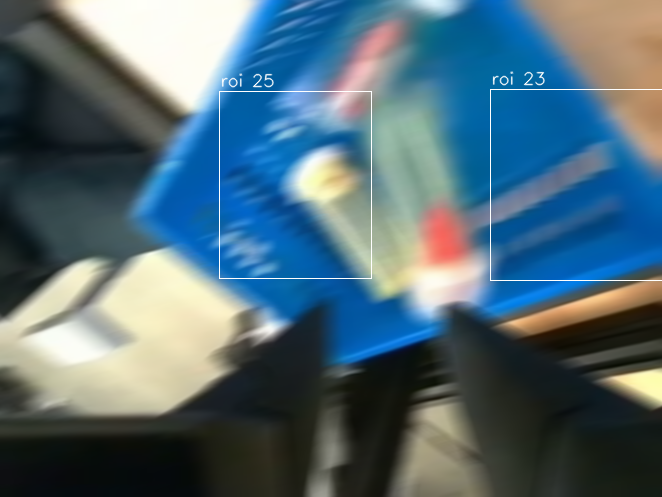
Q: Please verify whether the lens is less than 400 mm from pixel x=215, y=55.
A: Yep
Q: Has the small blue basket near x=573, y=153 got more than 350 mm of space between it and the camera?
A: Nope
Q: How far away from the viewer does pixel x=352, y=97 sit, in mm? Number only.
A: 146
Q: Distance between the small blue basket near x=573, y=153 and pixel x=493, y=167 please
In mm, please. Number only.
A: 28
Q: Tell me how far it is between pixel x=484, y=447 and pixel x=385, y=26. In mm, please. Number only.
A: 115
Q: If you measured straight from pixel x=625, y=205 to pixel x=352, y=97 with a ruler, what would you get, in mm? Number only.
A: 90
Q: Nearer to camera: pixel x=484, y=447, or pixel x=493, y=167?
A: pixel x=484, y=447
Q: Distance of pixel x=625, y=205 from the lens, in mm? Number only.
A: 127
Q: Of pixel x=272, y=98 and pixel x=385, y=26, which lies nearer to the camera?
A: pixel x=385, y=26
